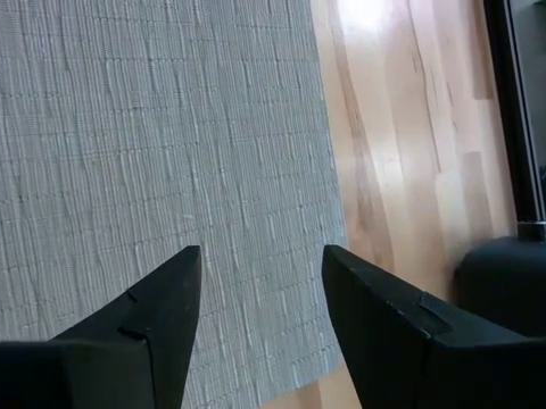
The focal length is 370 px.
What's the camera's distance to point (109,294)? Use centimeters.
20.0 centimeters

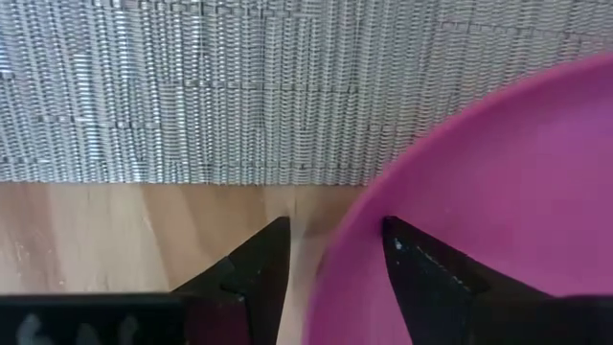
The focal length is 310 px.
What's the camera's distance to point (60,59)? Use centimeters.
8.2 centimeters

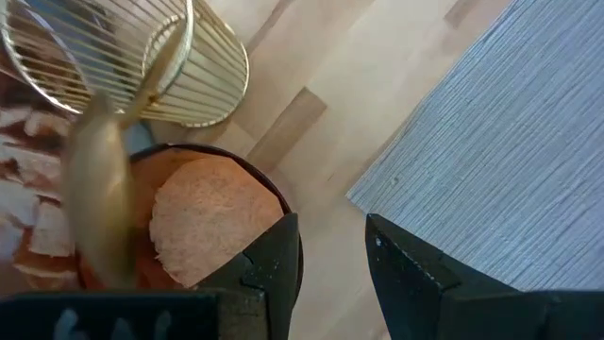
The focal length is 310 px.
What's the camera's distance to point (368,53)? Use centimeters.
21.1 centimeters

